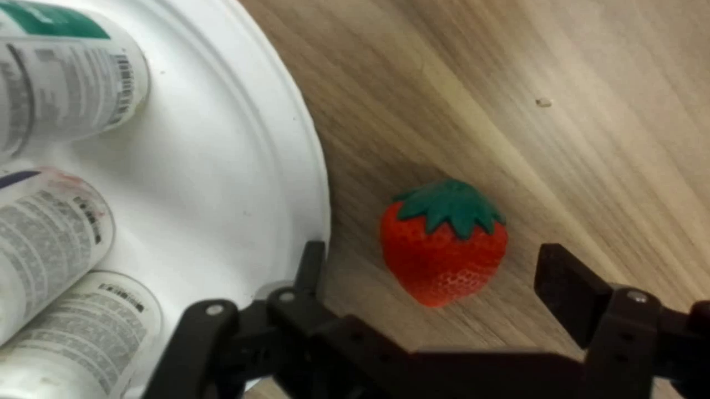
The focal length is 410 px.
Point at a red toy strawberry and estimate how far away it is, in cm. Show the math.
Position in the image: (442, 229)
Edges: (387, 264), (502, 216)
Size in pixels = sqrt((502 - 387)^2 + (264 - 216)^2) = 125 px
Real size: about 4.6 cm
Distance from the camera = focal length * real size / size in pixels = 410 * 4.6 / 125 = 15.1 cm
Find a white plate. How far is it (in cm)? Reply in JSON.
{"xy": [206, 173], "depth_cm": 16.4}
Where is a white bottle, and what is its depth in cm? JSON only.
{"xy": [72, 62], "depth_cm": 11.2}
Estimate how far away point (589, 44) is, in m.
0.152
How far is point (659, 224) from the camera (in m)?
0.179
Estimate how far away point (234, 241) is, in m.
0.174
